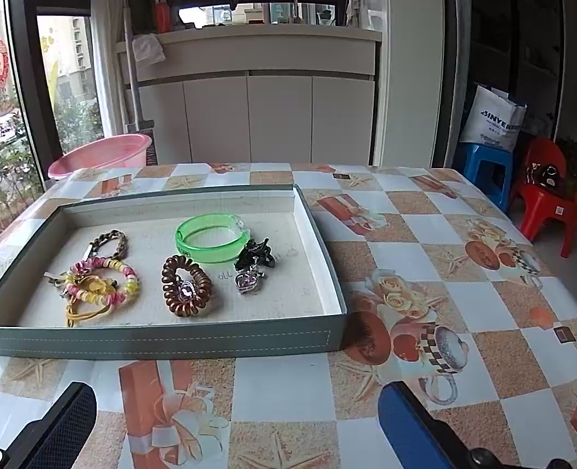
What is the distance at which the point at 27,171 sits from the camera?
95.6cm

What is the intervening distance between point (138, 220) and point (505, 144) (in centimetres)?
171.9

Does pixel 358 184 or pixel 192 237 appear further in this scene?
pixel 358 184

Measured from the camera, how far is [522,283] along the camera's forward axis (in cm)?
29.9

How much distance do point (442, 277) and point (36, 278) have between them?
0.411 meters

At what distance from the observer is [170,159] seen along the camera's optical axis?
1.569 metres

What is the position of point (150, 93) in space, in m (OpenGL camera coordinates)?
(-0.602, 0.683, -1.374)

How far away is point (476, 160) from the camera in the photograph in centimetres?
147.5

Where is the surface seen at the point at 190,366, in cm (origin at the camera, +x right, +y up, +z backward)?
(-6.5, -8.9, -20.7)

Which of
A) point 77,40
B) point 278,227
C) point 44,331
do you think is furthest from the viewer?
point 77,40

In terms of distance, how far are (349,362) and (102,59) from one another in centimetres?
161.6

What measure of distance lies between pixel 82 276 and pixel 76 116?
4.559ft

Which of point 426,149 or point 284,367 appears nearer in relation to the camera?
point 284,367

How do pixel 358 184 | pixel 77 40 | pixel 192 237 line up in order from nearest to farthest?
pixel 192 237 → pixel 358 184 → pixel 77 40

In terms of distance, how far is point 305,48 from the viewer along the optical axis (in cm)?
132.3

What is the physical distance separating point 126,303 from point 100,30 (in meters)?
1.522

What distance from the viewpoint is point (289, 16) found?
166.9cm

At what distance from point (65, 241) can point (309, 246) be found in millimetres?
280

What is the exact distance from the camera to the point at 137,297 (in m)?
0.255

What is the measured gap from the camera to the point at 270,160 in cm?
161.5

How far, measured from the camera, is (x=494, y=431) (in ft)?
0.545

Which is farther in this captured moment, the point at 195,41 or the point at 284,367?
the point at 195,41

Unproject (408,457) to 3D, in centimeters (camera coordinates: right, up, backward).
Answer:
(3.8, -6.2, -7.8)
